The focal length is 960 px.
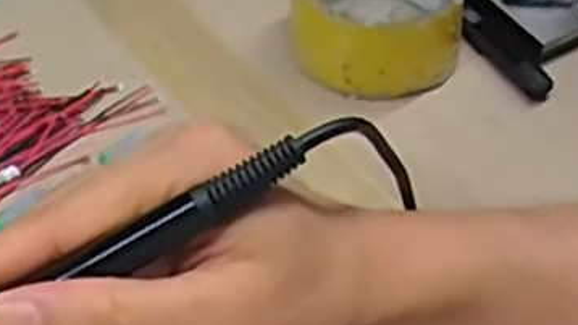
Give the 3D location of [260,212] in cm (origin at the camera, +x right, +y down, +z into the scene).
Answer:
(-0.8, 1.4, 27.8)

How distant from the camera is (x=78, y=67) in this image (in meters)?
0.49

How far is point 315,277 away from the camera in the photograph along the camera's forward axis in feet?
0.92

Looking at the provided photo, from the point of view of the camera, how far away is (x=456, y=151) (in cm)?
45.1

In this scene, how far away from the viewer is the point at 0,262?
26.7cm

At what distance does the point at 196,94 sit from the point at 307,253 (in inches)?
8.52

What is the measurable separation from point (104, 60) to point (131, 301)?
0.26 metres

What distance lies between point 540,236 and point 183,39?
249mm

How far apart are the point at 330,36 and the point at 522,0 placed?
0.12 metres

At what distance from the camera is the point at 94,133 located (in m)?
0.46

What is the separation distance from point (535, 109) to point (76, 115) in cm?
22.5

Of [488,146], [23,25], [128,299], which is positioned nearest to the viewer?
[128,299]

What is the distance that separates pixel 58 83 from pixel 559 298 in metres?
0.28

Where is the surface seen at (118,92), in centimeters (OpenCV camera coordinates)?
(-8.3, -3.4, 47.4)

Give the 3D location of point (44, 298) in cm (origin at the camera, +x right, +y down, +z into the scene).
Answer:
(-6.3, 3.5, 25.3)

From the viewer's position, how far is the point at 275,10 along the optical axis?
509 mm

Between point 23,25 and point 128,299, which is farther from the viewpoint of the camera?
point 23,25

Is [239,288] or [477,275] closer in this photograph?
[239,288]

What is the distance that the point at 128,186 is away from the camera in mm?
275

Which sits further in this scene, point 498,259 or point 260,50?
point 260,50

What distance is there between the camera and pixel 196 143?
0.28 meters

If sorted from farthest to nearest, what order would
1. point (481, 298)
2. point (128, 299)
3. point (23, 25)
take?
point (23, 25), point (481, 298), point (128, 299)

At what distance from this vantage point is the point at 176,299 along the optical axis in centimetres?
26.2
